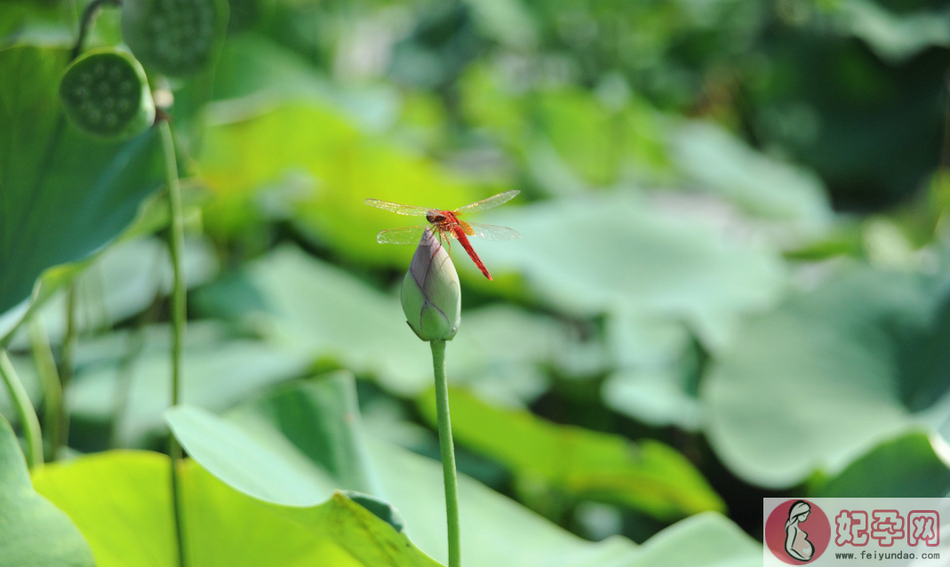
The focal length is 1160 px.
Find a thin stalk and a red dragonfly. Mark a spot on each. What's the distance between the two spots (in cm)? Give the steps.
Thin stalk: at (446, 454), depth ≈ 50.5 cm
Red dragonfly: at (449, 224), depth ≈ 54.0 cm
Difference across the image ≈ 10.2 cm
Depth difference = 54.0 - 50.5 = 3.5 cm
Straight-line distance = √(difference across the image² + depth difference²) = √(10.2² + 3.5²) = 10.8 cm
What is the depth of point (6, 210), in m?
0.66
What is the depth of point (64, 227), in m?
0.67
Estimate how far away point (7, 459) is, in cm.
55.6
